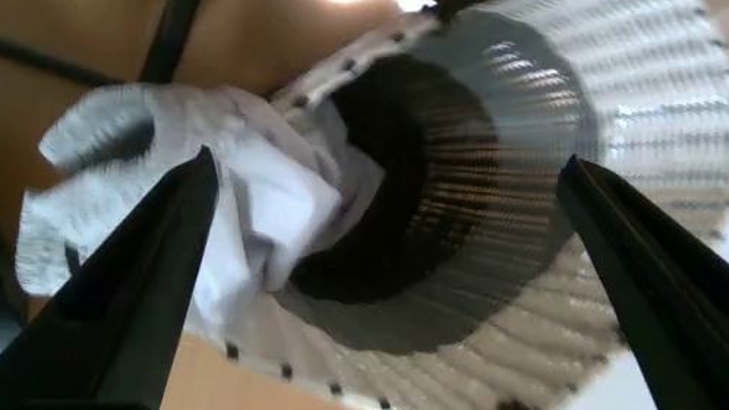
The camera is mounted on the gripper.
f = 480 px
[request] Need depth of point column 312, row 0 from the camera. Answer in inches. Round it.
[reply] Around 25in
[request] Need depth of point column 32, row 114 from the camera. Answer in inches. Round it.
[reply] Around 20in
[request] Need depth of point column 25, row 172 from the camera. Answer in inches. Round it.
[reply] Around 21in
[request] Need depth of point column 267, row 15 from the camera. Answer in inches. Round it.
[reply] Around 24in
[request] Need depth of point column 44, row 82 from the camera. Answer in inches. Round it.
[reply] Around 20in
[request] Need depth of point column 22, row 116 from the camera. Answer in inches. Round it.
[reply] Around 20in
